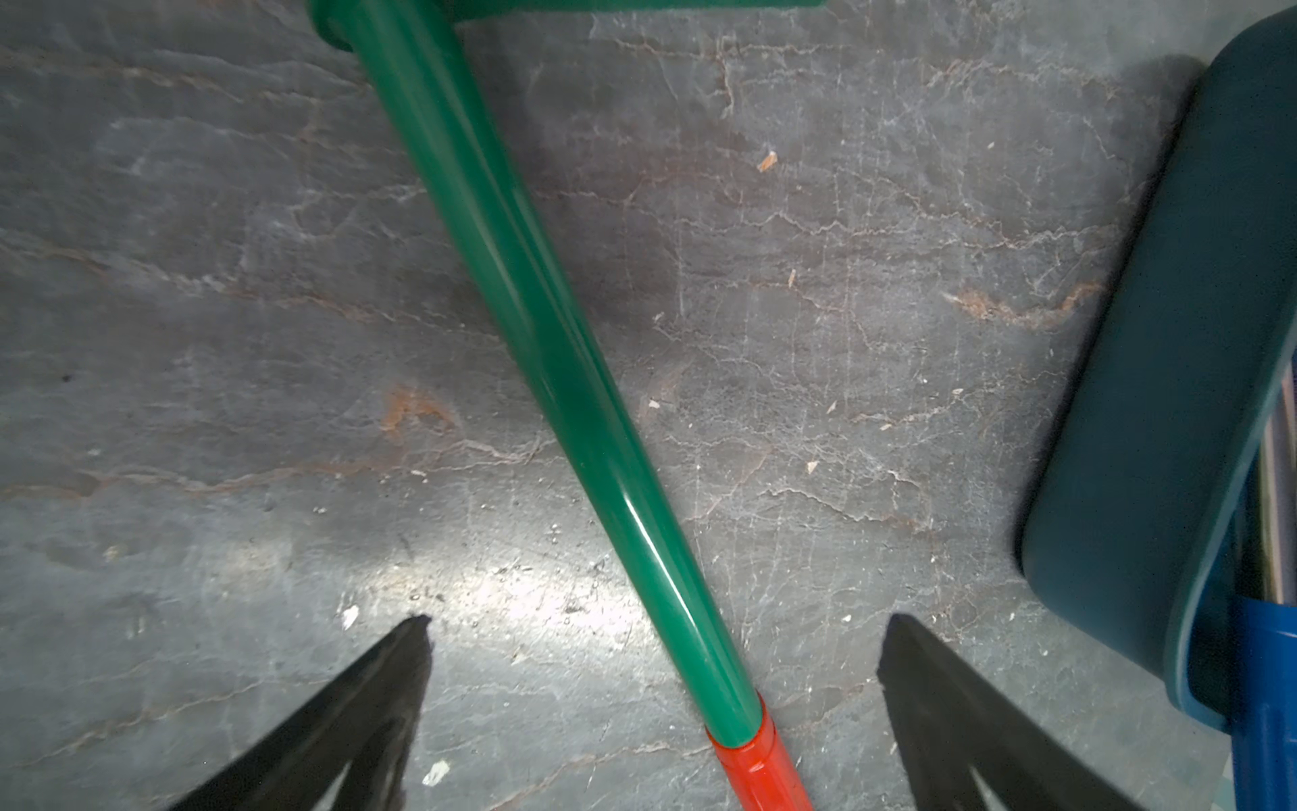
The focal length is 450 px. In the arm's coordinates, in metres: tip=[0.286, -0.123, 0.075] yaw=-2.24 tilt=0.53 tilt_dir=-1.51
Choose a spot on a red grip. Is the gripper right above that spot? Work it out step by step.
Red grip: at (765, 779)
Where the gripper would land: (577, 529)
Gap right in the picture: about 0.062 m
Gap up in the picture: about -0.093 m
Picture right, in the arm's axes = (cos(yaw), sin(yaw)) = (cos(-2.24), sin(-2.24)) = (-0.620, -0.784)
Picture up, in the arm's axes = (-sin(yaw), cos(yaw)) = (0.784, -0.620)
Move = gap right * picture right + gap up * picture up = 0.062 * (-0.620, -0.784) + (-0.093) * (0.784, -0.620) = (-0.111, 0.009) m
New position = tip + move = (0.286, -0.123) + (-0.111, 0.009) = (0.175, -0.114) m
Length of the move = sqrt((-0.111)^2 + 0.009^2) = 0.111 m
Lined up (within 0.02 m)? 0.111 >= 0.02, so no
